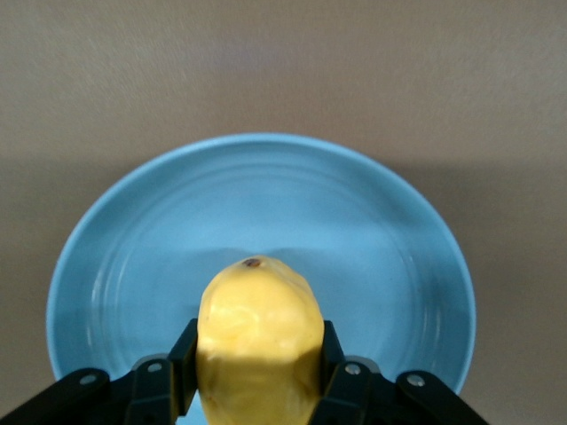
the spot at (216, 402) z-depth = 12.6 centimeters.
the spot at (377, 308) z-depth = 17.6 centimeters.
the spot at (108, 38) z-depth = 15.0 centimeters.
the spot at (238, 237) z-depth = 16.7 centimeters.
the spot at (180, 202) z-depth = 16.0 centimeters.
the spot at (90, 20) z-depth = 14.8 centimeters.
